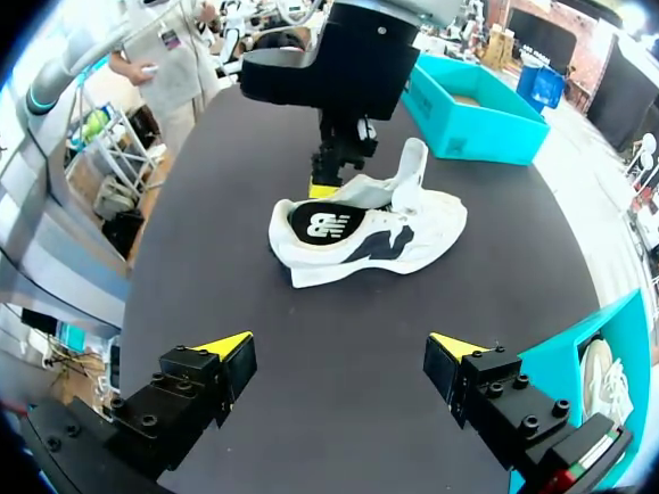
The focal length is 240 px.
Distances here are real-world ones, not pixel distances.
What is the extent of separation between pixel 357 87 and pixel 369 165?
0.33 meters

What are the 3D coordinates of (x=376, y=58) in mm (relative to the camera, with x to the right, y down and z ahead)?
(27, -117, 112)

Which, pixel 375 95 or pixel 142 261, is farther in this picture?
pixel 142 261

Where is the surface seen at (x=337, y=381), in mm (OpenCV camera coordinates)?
(8, 170, 268)

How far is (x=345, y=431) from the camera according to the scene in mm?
234

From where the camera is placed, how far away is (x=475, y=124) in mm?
362

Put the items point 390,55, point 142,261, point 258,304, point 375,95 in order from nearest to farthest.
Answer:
point 390,55 → point 375,95 → point 258,304 → point 142,261

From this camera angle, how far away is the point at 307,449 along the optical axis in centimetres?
22.3

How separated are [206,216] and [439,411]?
1.629ft

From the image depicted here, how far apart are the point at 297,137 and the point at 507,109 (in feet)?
1.95

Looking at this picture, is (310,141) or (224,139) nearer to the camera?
(310,141)

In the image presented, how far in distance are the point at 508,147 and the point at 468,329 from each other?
16.59 inches

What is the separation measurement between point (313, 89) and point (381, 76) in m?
0.04

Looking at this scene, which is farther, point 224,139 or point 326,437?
point 224,139

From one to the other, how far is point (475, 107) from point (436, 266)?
1.015ft

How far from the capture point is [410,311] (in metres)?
0.31

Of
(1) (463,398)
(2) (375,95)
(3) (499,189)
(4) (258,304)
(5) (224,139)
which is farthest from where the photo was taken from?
(5) (224,139)

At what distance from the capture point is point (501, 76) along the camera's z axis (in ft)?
8.76

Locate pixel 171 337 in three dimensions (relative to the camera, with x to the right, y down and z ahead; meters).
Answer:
(-0.254, 0.142, 0.302)

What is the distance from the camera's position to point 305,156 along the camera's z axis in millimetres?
471

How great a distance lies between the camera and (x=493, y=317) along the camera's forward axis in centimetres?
28.7

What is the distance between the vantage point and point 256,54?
4.84 inches

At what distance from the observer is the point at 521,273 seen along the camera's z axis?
0.31 m
